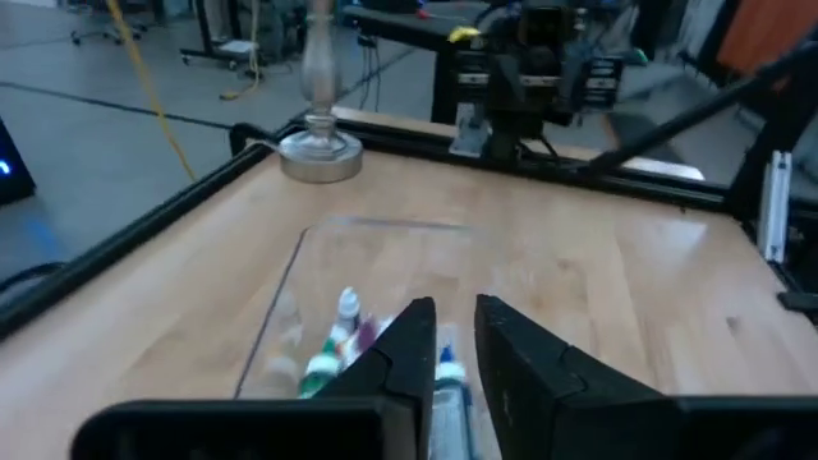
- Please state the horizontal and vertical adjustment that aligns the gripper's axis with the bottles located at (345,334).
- 7.0 centimetres left; 15.4 centimetres down
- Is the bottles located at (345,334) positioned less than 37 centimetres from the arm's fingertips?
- yes
